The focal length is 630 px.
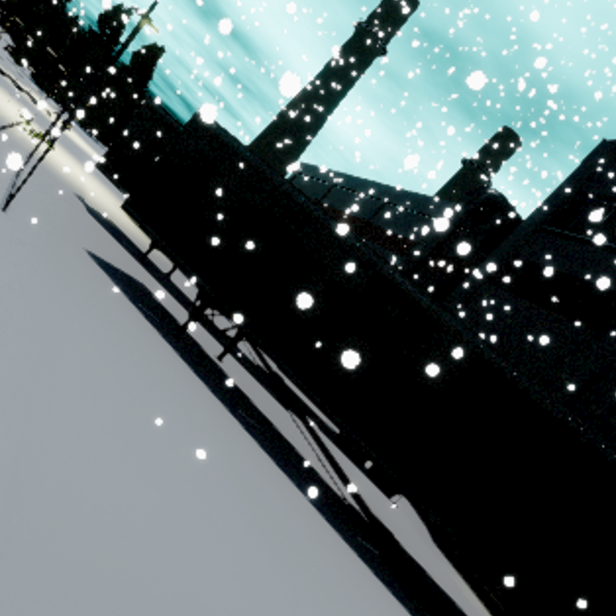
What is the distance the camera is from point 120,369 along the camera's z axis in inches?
364

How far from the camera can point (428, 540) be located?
2018 cm

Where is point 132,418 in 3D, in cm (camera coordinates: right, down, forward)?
(-231, 146, 789)

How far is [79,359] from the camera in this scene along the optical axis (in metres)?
8.19

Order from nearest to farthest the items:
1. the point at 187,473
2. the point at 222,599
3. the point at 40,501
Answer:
the point at 40,501 → the point at 222,599 → the point at 187,473

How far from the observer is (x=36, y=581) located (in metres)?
3.79

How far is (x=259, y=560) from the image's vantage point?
7.24 metres

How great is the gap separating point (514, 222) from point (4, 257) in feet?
88.3

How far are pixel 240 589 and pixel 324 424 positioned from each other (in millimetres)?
14150

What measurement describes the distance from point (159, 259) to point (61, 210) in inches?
334

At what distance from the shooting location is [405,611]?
34.1 ft

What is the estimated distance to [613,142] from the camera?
93.9 feet

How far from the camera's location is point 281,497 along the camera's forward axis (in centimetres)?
1031

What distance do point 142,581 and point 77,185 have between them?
21.6m

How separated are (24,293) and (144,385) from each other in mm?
2257

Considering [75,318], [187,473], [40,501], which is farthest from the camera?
[75,318]

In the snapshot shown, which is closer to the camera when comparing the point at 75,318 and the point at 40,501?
the point at 40,501

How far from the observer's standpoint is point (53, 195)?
17.7m

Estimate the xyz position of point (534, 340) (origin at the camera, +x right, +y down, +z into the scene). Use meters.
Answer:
(7.81, 1.38, 24.08)

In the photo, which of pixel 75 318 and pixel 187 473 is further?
pixel 75 318

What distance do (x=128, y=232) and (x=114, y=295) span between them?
1235cm

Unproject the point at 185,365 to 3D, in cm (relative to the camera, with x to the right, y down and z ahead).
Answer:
(-261, 124, 1301)
